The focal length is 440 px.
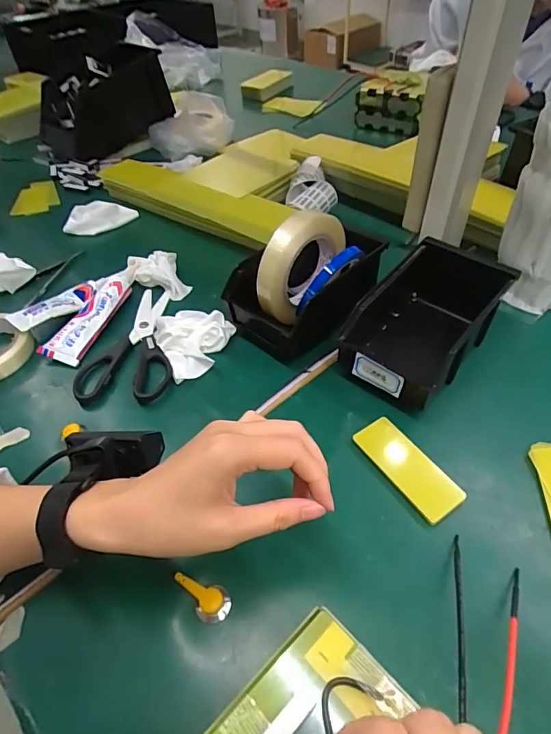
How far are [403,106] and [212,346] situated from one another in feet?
2.216

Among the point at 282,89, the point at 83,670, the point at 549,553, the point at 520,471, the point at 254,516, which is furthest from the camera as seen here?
the point at 282,89

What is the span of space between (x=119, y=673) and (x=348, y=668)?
0.551 ft

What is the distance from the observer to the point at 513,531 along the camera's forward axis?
340 mm

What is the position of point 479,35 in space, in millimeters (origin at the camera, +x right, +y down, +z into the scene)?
(176, -287, 379)

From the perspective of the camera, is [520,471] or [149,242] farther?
[149,242]

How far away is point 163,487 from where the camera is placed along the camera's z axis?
9.95 inches

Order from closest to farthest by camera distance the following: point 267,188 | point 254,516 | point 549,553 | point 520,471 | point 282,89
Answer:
point 254,516, point 549,553, point 520,471, point 267,188, point 282,89

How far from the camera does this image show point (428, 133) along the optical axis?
0.454 m

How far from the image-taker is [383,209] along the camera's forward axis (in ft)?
2.189

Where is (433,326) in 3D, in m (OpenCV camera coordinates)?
(0.174, -0.045, 0.481)

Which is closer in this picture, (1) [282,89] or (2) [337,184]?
(2) [337,184]

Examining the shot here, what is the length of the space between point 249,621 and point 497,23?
513mm

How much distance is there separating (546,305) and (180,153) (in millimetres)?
696

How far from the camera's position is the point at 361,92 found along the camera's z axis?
0.879 meters

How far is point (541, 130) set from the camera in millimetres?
395

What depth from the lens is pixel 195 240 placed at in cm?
68.5

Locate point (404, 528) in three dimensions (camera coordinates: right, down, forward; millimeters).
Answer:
(101, 127, 344)

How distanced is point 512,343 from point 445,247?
0.126m

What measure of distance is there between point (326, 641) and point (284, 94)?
1.231 m

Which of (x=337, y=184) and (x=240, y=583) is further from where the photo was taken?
(x=337, y=184)

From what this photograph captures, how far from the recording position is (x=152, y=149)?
89.0cm

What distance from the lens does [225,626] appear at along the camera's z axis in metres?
0.316
